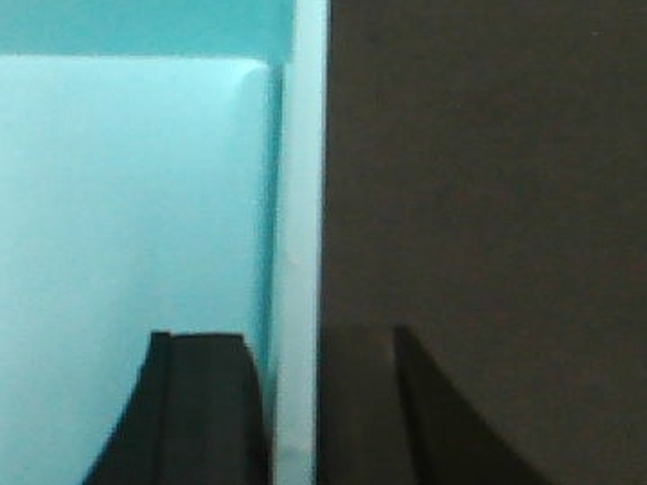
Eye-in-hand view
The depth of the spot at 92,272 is 21.5 cm.
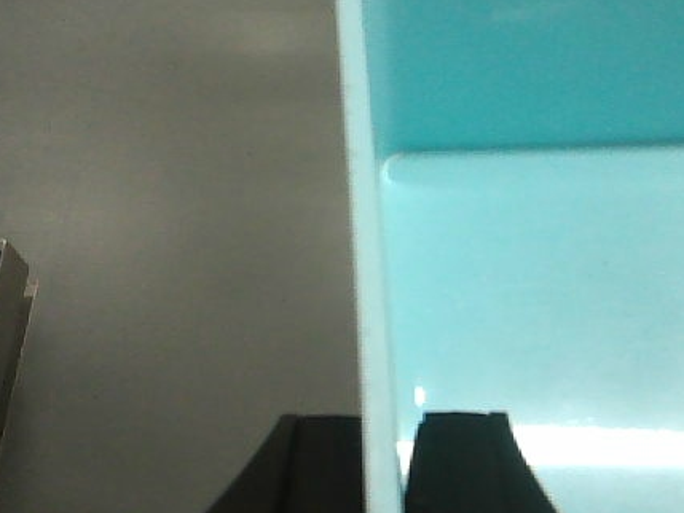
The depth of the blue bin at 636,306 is 22.1 cm.
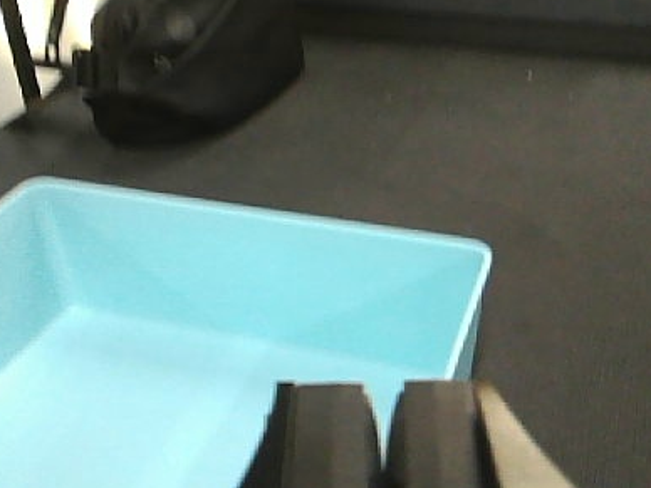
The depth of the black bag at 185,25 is 83.7 cm.
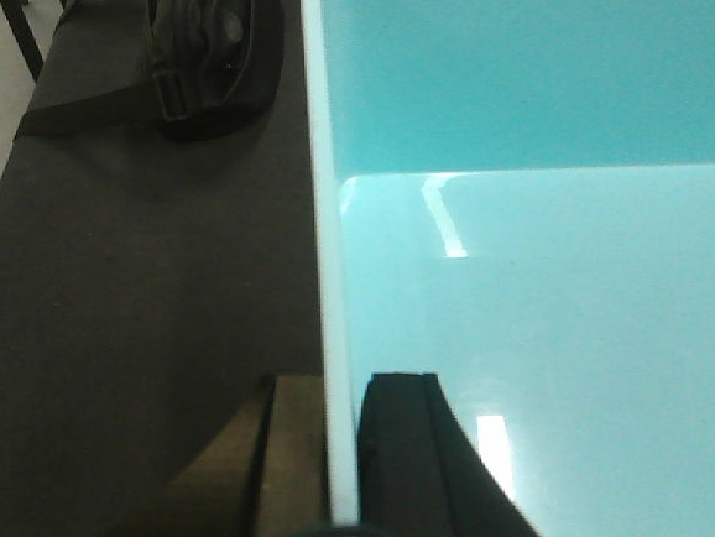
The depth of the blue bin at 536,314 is 21.0 cm.
